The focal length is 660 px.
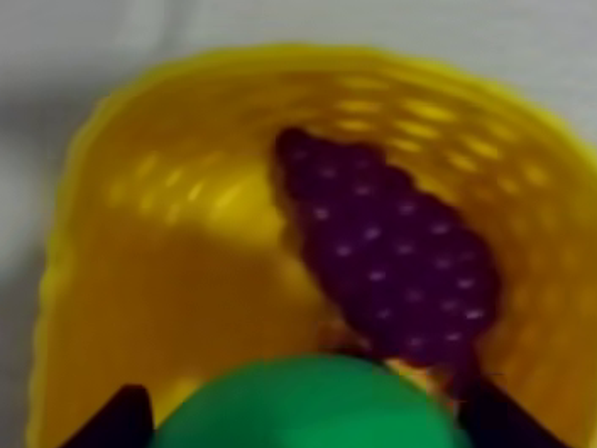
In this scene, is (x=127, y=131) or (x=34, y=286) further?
(x=34, y=286)

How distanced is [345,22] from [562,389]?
202 millimetres

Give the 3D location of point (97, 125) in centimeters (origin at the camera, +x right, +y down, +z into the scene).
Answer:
(-7.2, -3.5, 22.5)

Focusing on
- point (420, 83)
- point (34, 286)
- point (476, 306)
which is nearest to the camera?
point (420, 83)

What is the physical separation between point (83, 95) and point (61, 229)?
0.13m

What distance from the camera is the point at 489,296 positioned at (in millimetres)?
278

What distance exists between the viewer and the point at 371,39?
12.43 inches

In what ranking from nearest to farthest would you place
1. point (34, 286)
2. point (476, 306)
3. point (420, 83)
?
1. point (420, 83)
2. point (476, 306)
3. point (34, 286)

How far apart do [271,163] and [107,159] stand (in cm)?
8.8

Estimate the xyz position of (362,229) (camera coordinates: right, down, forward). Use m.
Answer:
(0.028, 0.002, 0.281)

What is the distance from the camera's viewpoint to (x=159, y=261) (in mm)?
299

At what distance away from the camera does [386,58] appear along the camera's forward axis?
0.735 ft

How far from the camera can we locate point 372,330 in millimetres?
283

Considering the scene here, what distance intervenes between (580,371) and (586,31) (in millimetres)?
183

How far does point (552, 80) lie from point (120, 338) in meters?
0.24

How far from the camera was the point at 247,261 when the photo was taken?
0.32 m

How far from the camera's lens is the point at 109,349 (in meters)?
0.27

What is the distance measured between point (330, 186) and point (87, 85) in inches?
5.84

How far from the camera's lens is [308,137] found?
28.5cm

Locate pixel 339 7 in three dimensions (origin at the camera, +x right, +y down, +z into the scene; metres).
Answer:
(0.021, -0.109, 0.318)

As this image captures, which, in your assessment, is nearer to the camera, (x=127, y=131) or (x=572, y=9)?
(x=127, y=131)

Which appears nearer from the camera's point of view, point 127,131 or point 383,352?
point 127,131

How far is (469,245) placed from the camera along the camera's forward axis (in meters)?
0.28
